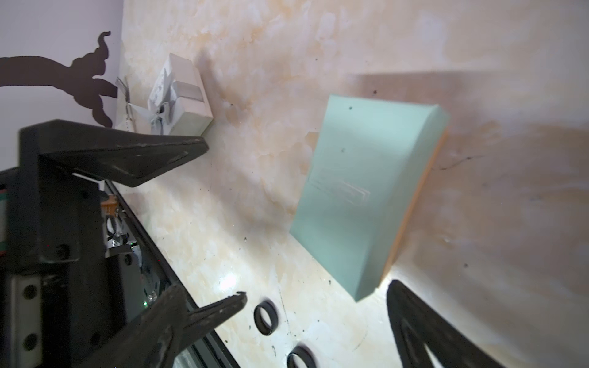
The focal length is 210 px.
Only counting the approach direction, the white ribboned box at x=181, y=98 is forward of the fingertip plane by 149 mm.
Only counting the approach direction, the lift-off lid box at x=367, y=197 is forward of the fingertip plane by 11 mm.
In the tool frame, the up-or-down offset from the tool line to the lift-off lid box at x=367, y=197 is 43 mm up.
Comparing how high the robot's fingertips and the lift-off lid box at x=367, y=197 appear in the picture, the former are lower.
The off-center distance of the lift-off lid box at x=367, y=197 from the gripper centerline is 33 mm right.
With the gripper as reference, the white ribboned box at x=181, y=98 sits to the left.
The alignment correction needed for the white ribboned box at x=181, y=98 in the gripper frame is 104 mm left and 61 mm up.
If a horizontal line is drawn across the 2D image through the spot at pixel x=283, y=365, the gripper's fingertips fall above it.
